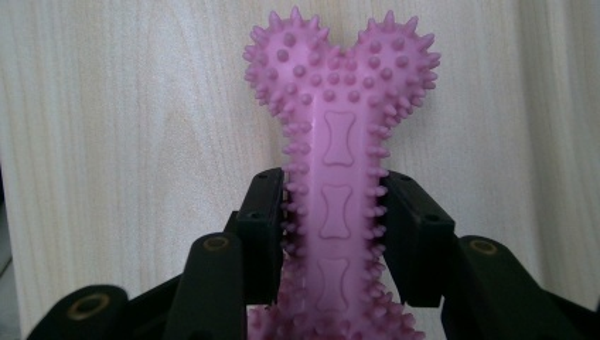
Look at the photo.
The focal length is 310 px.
How far off is the surface at (x=505, y=98) from whoever took this picture in metres? Round it. approximately 0.11 m
How far off is the pink spiky rubber bone toy at (x=340, y=142) from whoever took this picture in metres? Round it. approximately 0.07 m
How far off is the surface at (x=439, y=44) from whoever took this picture in metres? Round it. approximately 0.11 m
How far off is the surface at (x=142, y=316) from whoever took this picture in metres? Round it. approximately 0.06 m
How far off is the surface at (x=320, y=85) from whoever took this picture in metres? Round it. approximately 0.07 m
How far off is the surface at (x=164, y=145) from whoever took this picture in metres? Round it. approximately 0.12 m
For this image, determine the depth of the surface at (x=587, y=213). Measure in metres. Round it. approximately 0.11 m
